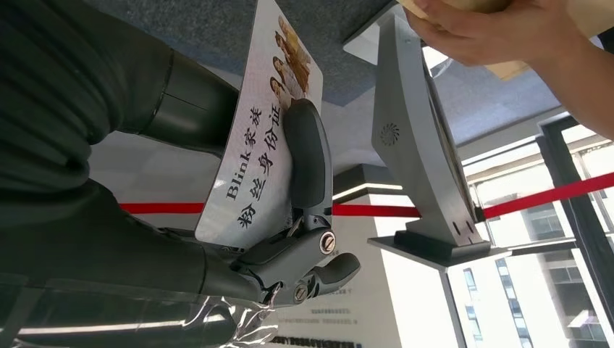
**Say the depth of pixel (x=180, y=45). In centimetres, please.**
134

